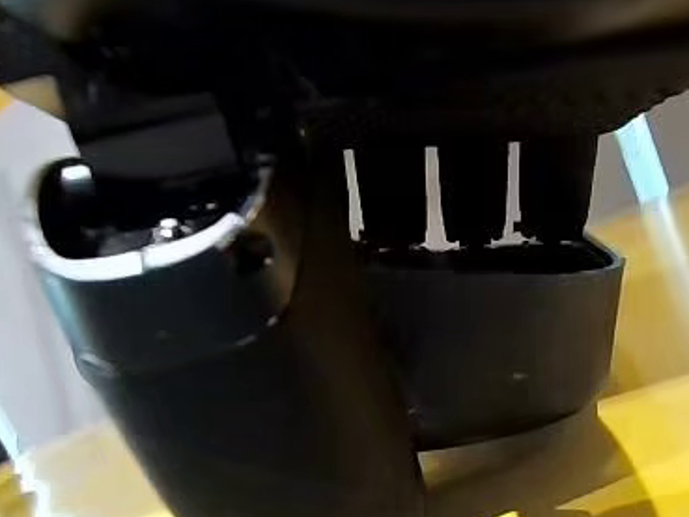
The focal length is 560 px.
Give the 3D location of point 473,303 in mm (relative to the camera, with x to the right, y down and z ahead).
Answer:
(26, 9, 112)

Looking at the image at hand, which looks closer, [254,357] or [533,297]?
[254,357]

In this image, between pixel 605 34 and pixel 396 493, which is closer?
pixel 605 34

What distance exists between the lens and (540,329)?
4.54 inches

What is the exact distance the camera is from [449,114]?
61mm

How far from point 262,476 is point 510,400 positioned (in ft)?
0.234

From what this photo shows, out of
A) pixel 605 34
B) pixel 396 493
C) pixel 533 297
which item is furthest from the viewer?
pixel 533 297

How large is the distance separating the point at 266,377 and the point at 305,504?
0.065ft

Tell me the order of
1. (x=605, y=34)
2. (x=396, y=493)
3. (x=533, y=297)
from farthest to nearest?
(x=533, y=297)
(x=396, y=493)
(x=605, y=34)

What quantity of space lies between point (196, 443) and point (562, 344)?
0.084 meters

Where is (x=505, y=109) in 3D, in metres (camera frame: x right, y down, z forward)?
(0.018, -0.016, 0.062)

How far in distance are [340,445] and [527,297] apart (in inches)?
2.44

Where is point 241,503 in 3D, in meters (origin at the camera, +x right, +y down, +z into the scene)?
(-0.012, 0.029, 0.066)

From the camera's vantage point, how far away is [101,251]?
0.194 feet

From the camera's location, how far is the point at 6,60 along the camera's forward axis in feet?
0.201

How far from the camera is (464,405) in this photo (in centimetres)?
11.7

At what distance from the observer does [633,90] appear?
2.32 inches

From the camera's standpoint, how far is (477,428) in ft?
0.396

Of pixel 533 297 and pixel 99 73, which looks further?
pixel 533 297

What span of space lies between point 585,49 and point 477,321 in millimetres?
70

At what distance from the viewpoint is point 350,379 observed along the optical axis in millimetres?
65

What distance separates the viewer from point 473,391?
116 millimetres

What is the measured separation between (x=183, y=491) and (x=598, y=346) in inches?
3.72
